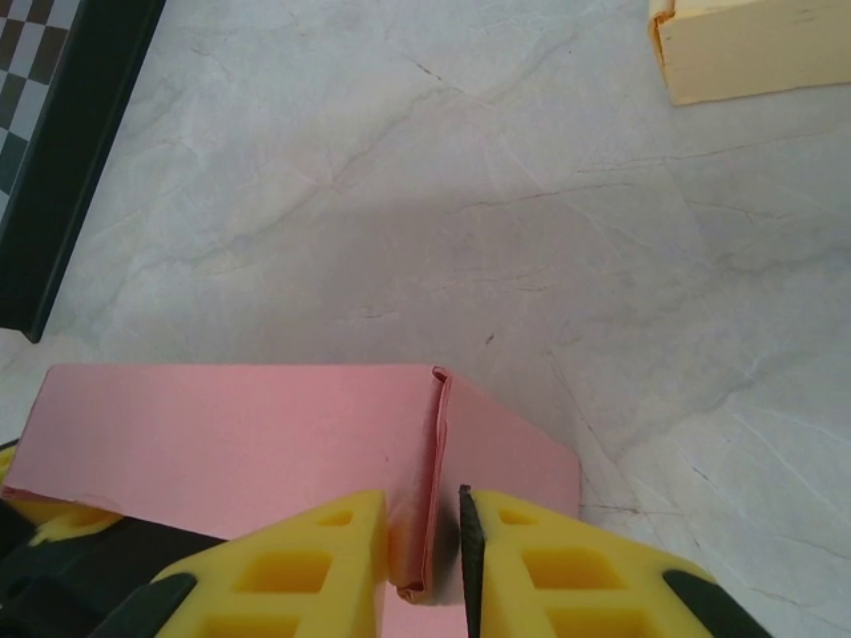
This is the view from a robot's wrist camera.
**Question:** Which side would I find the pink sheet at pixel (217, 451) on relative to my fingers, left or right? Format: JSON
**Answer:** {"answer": "left"}

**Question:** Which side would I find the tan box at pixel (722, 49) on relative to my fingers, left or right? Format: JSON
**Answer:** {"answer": "right"}

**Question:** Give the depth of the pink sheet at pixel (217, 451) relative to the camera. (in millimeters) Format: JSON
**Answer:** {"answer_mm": 115}

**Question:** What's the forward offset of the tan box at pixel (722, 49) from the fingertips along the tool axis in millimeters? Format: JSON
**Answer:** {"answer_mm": 100}

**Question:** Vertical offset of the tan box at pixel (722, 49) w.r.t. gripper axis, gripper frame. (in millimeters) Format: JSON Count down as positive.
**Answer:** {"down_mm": -77}

